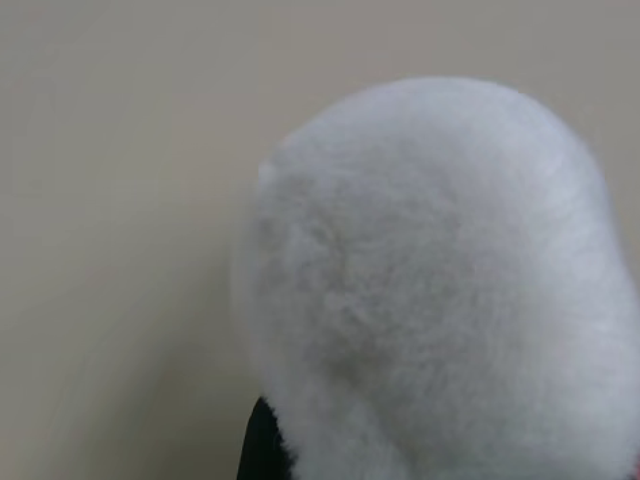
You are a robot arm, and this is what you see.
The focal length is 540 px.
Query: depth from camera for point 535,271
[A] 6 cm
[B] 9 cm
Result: B
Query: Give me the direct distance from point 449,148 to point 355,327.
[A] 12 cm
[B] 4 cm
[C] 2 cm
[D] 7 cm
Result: B
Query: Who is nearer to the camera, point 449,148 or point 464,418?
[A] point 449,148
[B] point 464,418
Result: B
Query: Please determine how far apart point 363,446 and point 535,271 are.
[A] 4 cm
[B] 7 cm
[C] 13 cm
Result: A
